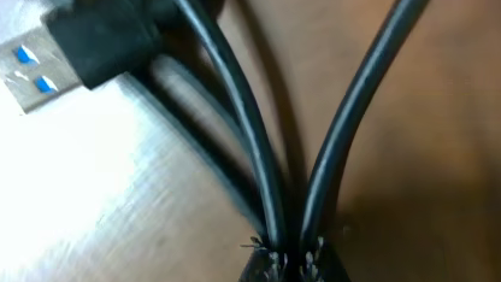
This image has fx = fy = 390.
camera depth of the USB plug = 8 cm
